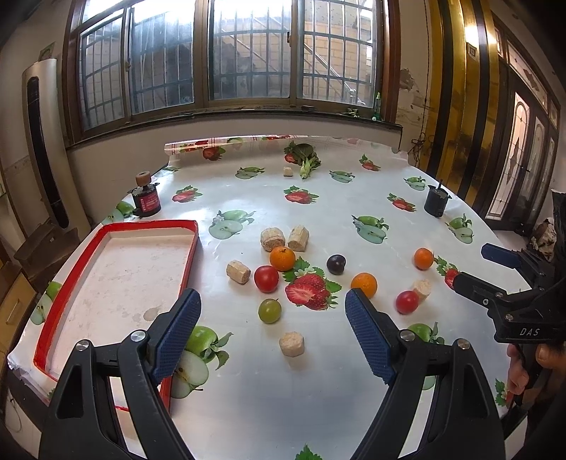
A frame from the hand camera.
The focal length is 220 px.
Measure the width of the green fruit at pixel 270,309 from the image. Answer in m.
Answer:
From the image, the width of the green fruit at pixel 270,309 is estimated at 0.025 m.
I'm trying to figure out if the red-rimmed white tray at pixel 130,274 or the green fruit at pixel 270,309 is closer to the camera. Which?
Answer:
In the comparison between the red-rimmed white tray at pixel 130,274 and the green fruit at pixel 270,309, the closer to the camera is the green fruit.
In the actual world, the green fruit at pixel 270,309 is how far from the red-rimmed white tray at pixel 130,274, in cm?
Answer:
The distance separating the green fruit at pixel 270,309 and the red-rimmed white tray at pixel 130,274 is roughly 22.0 cm.
